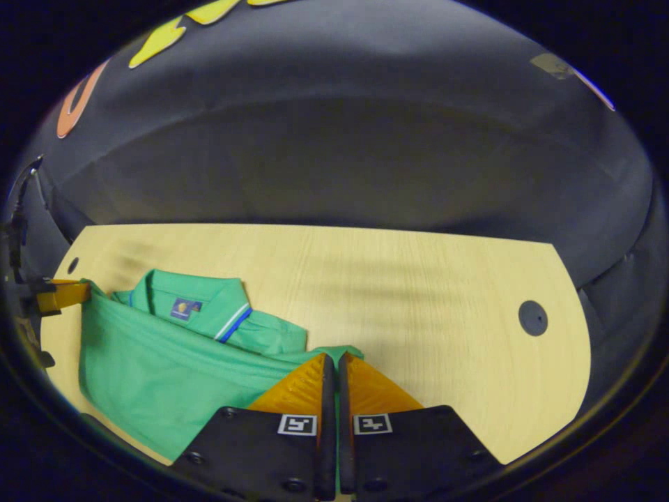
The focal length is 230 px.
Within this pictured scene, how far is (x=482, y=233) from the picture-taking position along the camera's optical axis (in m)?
0.284

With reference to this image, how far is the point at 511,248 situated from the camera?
26.3 centimetres

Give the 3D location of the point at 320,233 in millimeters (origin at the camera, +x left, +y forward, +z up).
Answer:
(18, 292, 25)

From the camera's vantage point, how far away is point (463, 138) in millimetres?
178

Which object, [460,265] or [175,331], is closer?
[175,331]

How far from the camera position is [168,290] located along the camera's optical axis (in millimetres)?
218

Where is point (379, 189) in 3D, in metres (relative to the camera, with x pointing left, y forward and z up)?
(-0.053, 0.251, 0.081)

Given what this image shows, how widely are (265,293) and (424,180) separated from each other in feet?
0.740

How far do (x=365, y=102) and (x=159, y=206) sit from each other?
1.169ft

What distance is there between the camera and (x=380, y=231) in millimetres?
292

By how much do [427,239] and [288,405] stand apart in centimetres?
26.7

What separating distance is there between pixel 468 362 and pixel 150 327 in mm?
328

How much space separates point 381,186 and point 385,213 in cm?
4.6

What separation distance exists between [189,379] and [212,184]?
26.6cm

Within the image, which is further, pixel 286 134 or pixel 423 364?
pixel 286 134

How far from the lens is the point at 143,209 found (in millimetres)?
294

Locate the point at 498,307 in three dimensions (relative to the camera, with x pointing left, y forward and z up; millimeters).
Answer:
(-188, 199, -71)

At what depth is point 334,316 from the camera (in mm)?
205

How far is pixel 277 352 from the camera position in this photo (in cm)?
17.6

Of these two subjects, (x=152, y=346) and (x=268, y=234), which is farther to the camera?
(x=268, y=234)

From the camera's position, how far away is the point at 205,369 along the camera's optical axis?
0.502 feet
